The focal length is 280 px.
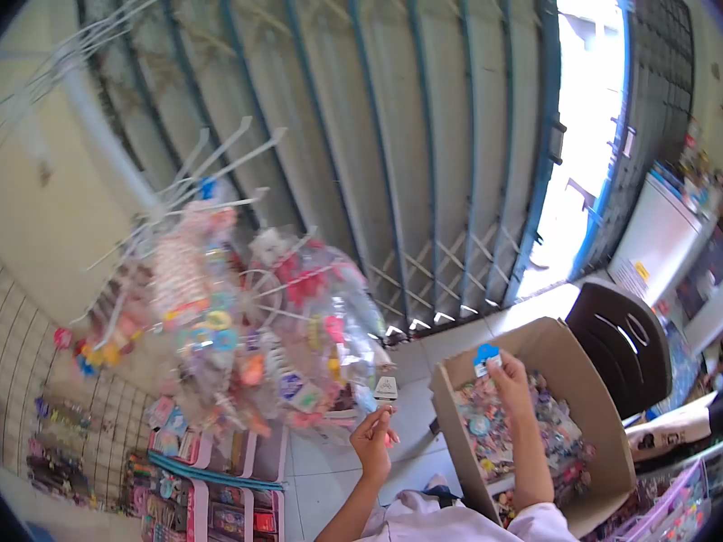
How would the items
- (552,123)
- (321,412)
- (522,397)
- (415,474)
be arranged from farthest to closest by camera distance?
(415,474), (552,123), (321,412), (522,397)

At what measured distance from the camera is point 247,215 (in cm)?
82.6

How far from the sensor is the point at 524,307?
1.39m

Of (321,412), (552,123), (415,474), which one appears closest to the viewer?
(321,412)

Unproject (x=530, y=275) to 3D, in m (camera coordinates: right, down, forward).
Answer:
(1.114, 0.037, 1.602)

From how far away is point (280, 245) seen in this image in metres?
0.59

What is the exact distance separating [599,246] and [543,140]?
0.99m

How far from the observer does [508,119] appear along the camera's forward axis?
0.70 m

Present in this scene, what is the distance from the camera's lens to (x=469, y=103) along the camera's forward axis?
2.208ft

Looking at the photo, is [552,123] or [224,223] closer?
[224,223]

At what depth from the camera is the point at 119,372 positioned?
59.3cm

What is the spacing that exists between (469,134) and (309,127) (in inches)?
19.41

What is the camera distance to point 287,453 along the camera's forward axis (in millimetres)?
1107

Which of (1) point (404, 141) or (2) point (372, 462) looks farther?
(1) point (404, 141)

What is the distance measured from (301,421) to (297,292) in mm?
228

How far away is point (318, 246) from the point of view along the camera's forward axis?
555 mm

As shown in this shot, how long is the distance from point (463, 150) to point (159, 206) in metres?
0.84

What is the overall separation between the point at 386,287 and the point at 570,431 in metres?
0.90

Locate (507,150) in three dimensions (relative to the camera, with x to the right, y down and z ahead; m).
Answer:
(0.496, -0.409, 0.790)

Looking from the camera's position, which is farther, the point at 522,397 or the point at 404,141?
the point at 404,141

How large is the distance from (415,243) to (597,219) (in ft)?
3.51

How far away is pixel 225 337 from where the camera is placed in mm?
237

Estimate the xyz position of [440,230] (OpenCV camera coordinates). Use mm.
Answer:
(294, -151, 997)
